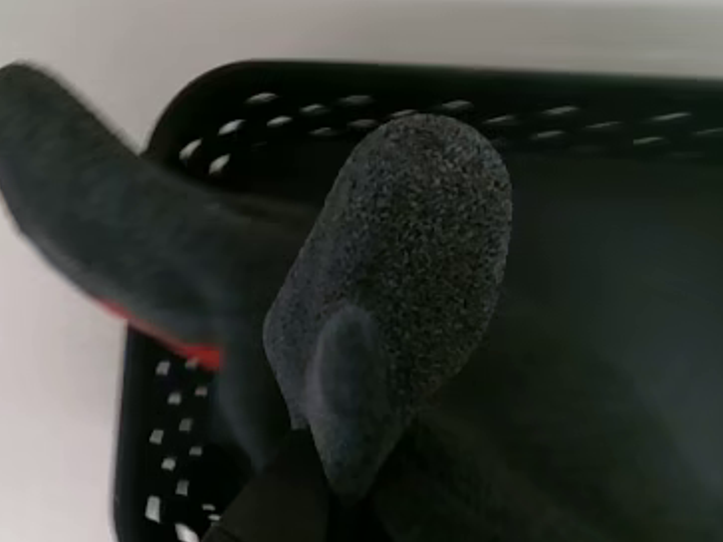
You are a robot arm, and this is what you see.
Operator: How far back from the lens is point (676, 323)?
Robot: 227 mm
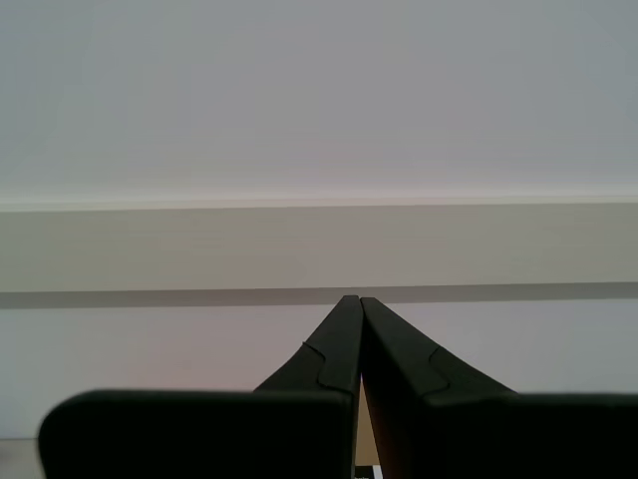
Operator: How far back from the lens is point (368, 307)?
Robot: 95 mm
